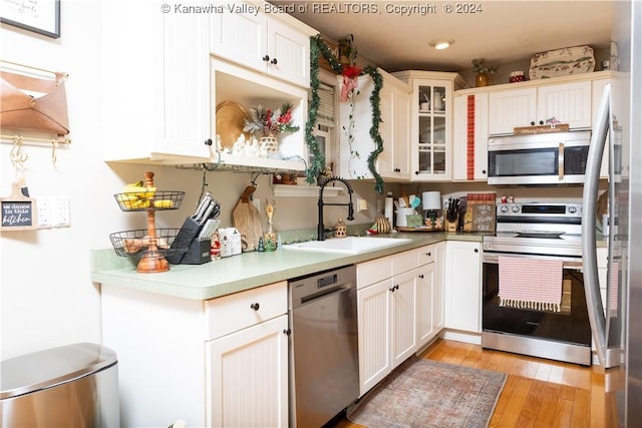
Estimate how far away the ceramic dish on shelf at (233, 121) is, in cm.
218.2
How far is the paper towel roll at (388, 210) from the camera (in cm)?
373.8
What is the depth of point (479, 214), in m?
3.68
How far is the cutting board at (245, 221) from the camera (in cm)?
229.1
